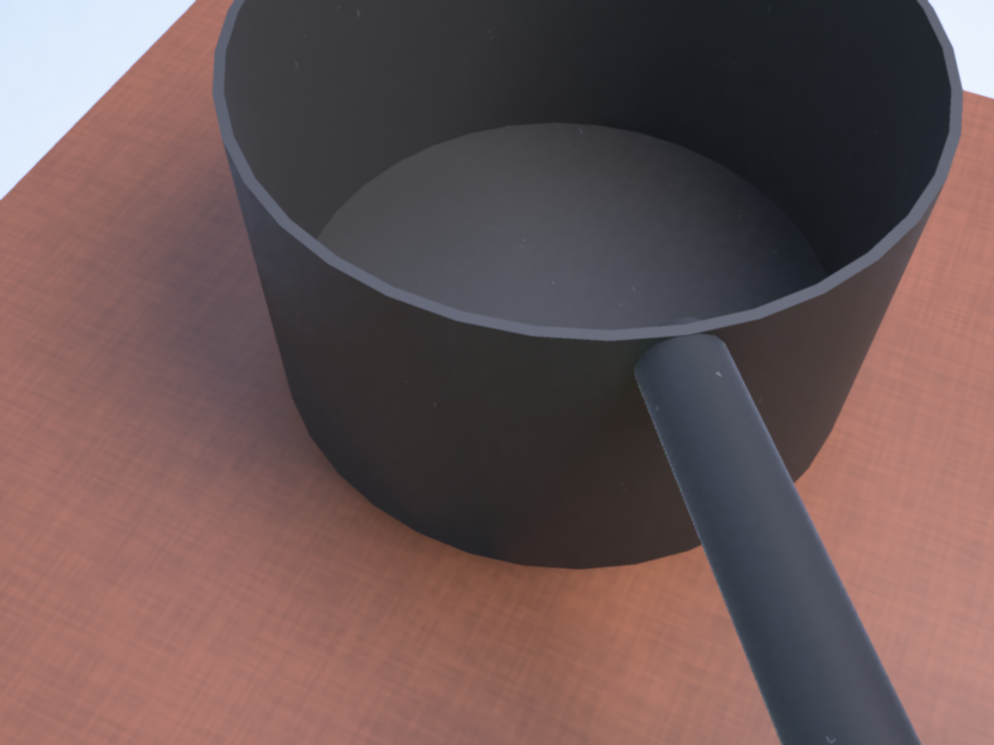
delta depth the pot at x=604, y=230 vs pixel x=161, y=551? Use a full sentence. Seen from the camera, the pot at x=604, y=230 lies further off than pixel x=161, y=551 by about 0.074 m.
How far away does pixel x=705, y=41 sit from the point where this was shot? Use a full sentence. In camera coordinates, pixel x=705, y=41 has a depth of 0.431 m.
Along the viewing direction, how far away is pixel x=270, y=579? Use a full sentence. Relative to the camera, pixel x=270, y=579 sits at a depth of 0.365 m.
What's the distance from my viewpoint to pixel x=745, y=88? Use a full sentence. Looking through the camera, pixel x=745, y=88 is about 0.433 m away.
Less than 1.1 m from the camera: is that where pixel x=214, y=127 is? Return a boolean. True
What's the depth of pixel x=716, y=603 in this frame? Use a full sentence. The depth of pixel x=716, y=603 is 0.361 m.
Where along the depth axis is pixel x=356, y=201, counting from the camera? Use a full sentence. From the viewpoint of this photo, pixel x=356, y=201 is 0.452 m away.
